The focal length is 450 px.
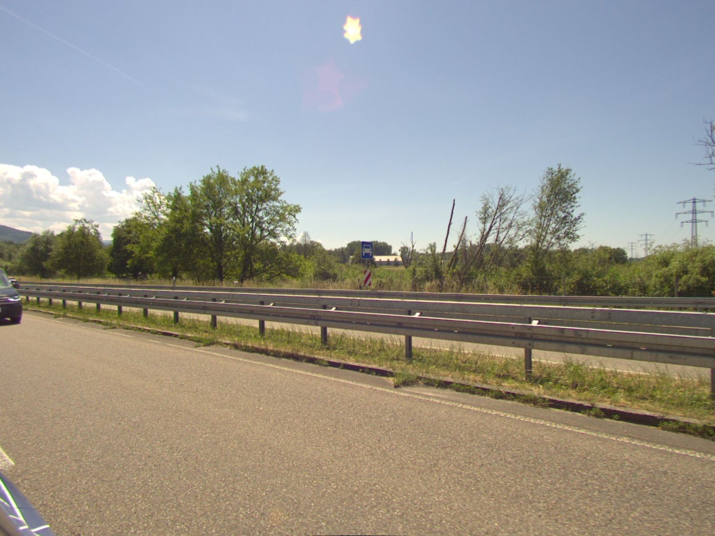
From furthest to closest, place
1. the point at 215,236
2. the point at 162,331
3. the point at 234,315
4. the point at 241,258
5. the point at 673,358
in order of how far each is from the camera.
the point at 241,258
the point at 215,236
the point at 162,331
the point at 234,315
the point at 673,358

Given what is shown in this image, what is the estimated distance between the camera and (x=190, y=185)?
4371 centimetres

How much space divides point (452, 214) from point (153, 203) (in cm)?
3846

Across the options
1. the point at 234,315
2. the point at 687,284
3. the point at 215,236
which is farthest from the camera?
the point at 215,236

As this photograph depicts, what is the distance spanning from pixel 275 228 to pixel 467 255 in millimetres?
25125

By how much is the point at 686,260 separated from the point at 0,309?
98.7ft

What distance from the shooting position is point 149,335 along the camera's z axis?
1118 cm

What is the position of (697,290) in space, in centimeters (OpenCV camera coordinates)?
(1642, 104, 2151)

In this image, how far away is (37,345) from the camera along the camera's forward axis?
9.53 meters

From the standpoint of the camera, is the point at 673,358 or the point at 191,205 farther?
the point at 191,205

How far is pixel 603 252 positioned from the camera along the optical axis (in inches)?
1300

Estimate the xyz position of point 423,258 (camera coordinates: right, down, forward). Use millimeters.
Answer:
(4725, -647, 31800)

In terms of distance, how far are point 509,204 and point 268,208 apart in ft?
100

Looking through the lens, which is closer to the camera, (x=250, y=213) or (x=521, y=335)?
(x=521, y=335)

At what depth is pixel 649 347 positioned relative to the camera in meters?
4.94

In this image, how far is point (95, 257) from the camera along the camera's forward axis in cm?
7688

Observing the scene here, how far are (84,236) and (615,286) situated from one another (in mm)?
81737

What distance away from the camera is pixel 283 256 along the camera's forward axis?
157 ft

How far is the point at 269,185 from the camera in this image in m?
47.6

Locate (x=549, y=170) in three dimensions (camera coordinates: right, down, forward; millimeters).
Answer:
(11405, -5595, 26387)

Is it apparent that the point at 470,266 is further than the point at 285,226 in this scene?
No

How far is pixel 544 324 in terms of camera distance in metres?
5.48

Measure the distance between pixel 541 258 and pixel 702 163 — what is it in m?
9.16
